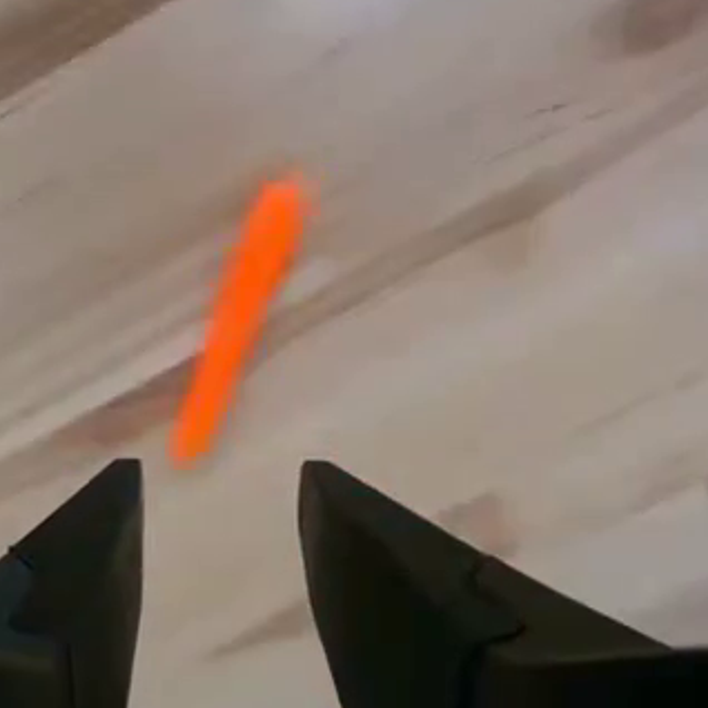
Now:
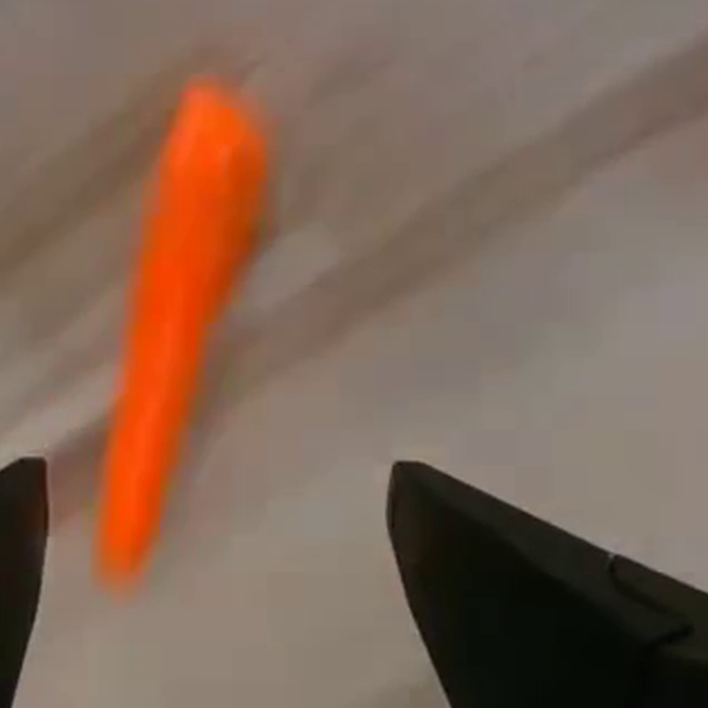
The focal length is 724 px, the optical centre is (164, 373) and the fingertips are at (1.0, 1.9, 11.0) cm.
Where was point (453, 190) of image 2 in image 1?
[395, 246]
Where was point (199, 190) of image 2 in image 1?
[268, 233]
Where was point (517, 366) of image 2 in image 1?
[419, 354]
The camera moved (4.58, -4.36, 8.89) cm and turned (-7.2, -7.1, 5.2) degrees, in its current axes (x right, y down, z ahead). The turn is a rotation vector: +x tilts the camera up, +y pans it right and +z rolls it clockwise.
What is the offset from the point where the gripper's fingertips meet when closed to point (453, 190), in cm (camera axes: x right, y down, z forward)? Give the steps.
In image 1: (395, 246)
Lens distortion: small
Corrected for the turn = (395, 246) rotated by (7.2, 7.1, -5.2) degrees = (490, 114)
Parallax in y = 114 - 190 = -76 px
Pixels from centre = 114 - 373 = -259 px
Depth = (focal length * move down - pixels from centre * move ahead) / parallax = (724 * (-4.36) - (-259) * 8.89) / (-76) = (-3156.64 - (-2302.51)) / (-76) = -854.13 / (-76) = 11.2 cm
Right of the camera = (x - centre x) * depth / focal length = (453 - 164) * 11.2 / 724 = 4.5 cm
Down from the camera = (y - centre y) * depth / focal length = (190 - 373) * 11.2 / 724 = -2.8 cm
From the fingertips = (right, down, depth) - fingertips = (4.5, -2.8, 11.2) - (1.0, 1.9, 11.0) = (3.5, -4.7, 0.2) cm
If I closed now, would that point be between the fingertips? no
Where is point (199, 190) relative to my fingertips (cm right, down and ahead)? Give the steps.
In image 1: (268, 233)
Lens distortion: small
Corrected for the turn = (268, 233) rotated by (7.2, 7.1, -5.2) degrees = (349, 117)
Parallax in x = 349 - 199 = 150 px
Pixels from centre = 349 - 164 = 185 px
Depth = (focal length * move right - pixels from centre * move ahead) / parallax = (724 * 4.58 - 185 * 8.89) / 150 = (3315.92 - 1644.65) / 150 = 1671.27 / 150 = 11.1 cm
Right of the camera = (x - centre x) * depth / focal length = (199 - 164) * 11.1 / 724 = 0.5 cm
Down from the camera = (y - centre y) * depth / focal length = (190 - 373) * 11.1 / 724 = -2.8 cm
From the fingertips = (right, down, depth) - fingertips = (0.5, -2.8, 11.1) - (1.0, 1.9, 11.0) = (-0.5, -4.7, 0.1) cm
If I closed now, would that point be between the fingertips? no
